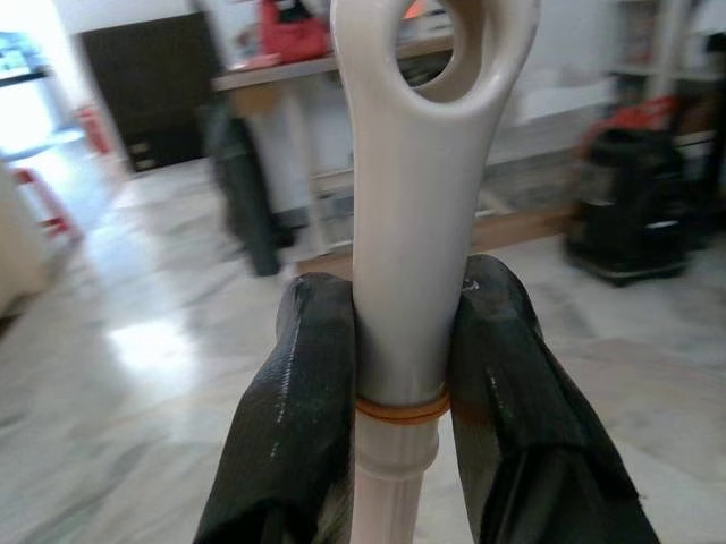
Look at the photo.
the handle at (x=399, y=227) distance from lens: 3 inches.
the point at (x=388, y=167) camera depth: 3 inches.
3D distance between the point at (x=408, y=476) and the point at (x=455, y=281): 2 inches.
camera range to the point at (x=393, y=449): 4 inches.
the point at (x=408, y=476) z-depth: 4 inches.
